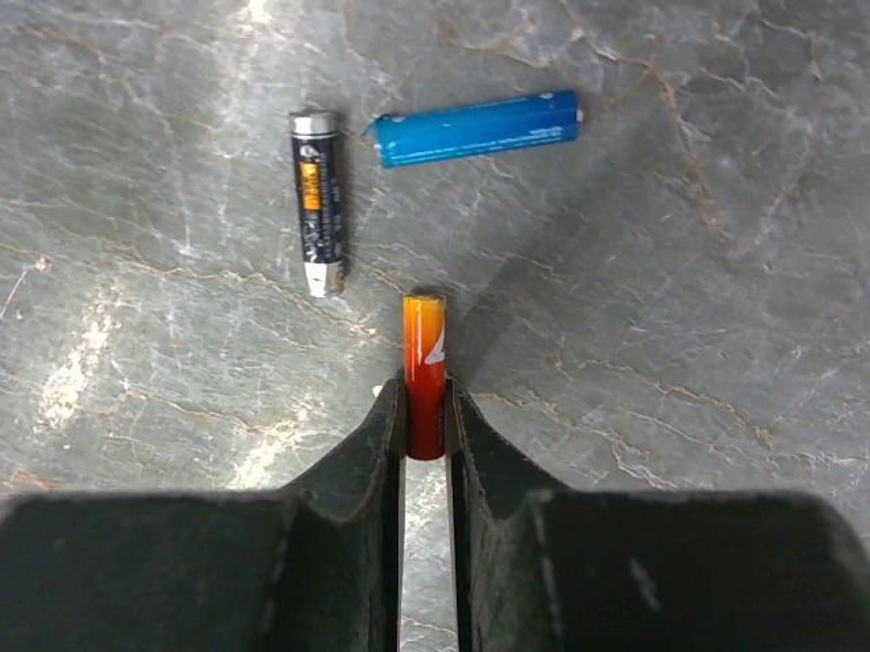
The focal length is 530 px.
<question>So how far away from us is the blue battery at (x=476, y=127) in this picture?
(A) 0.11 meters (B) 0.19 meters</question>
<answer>A</answer>
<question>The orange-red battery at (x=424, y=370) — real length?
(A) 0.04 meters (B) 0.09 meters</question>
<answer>A</answer>
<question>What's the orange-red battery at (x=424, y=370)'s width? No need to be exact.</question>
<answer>0.01 meters.</answer>
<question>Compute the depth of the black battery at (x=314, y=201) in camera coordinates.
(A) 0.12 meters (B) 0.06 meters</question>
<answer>A</answer>
